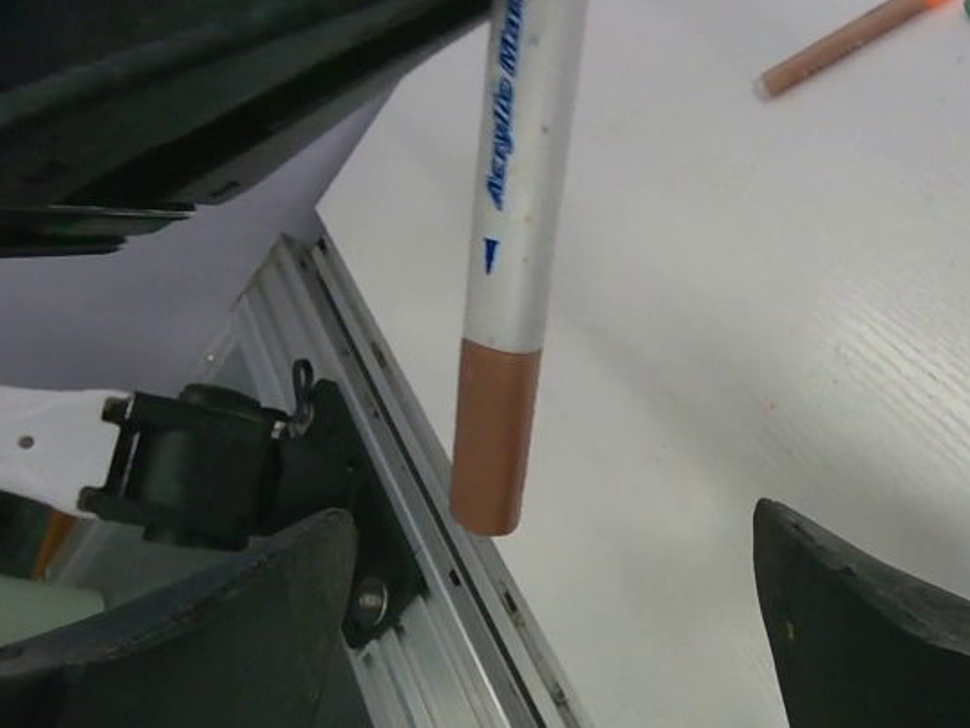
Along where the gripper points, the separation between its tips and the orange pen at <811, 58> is 26cm.
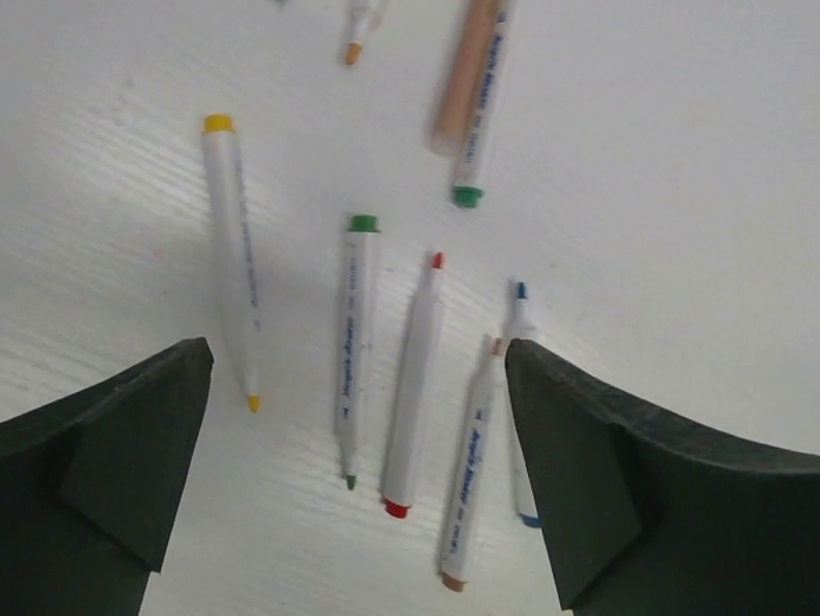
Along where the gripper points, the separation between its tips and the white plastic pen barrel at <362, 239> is 7cm.
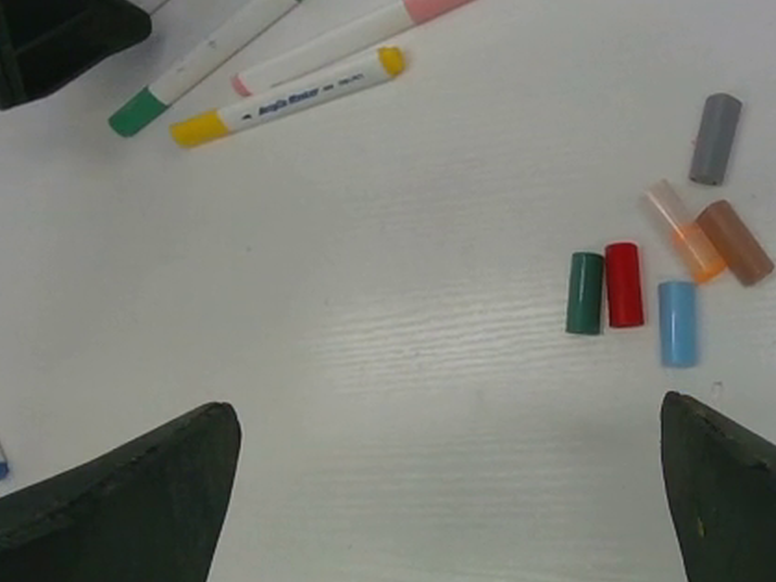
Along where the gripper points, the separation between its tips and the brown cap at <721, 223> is 11cm.
